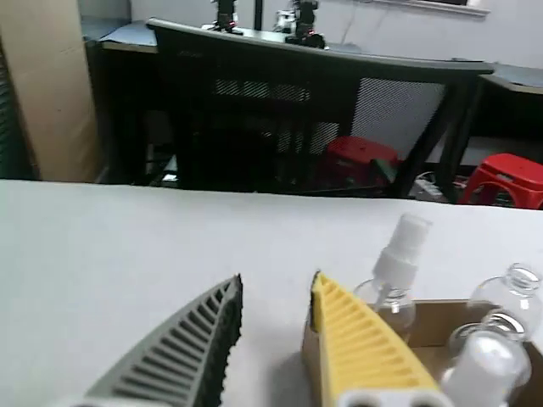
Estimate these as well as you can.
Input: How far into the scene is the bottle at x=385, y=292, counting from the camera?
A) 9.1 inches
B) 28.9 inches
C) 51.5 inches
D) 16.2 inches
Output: A
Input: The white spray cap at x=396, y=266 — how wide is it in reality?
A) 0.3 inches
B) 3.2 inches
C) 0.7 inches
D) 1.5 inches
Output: C
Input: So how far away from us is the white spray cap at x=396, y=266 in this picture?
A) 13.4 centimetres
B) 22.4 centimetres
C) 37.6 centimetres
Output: B
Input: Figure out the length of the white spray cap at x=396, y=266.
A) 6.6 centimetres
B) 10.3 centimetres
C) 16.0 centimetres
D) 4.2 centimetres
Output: D
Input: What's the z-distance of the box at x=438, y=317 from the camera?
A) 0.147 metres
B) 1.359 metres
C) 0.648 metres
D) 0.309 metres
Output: D
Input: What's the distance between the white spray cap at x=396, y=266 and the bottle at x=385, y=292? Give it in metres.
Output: 0.019 metres.
